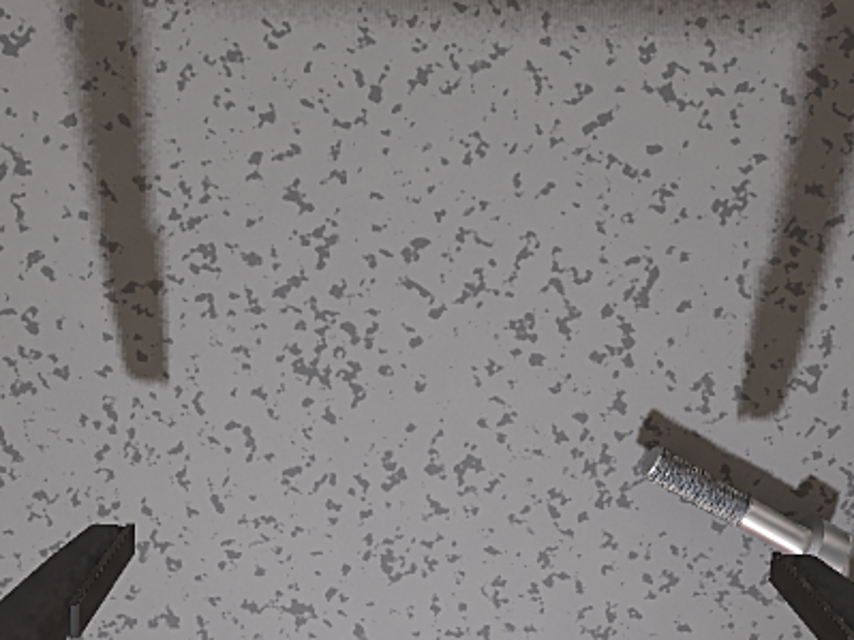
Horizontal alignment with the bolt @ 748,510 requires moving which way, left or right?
right

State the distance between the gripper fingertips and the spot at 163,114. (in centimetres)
8.3 centimetres

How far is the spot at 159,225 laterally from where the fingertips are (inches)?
left 1.9 inches

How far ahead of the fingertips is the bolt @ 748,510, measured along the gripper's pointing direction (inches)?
0.6 inches

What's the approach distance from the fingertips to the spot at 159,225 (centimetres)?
2.3 centimetres

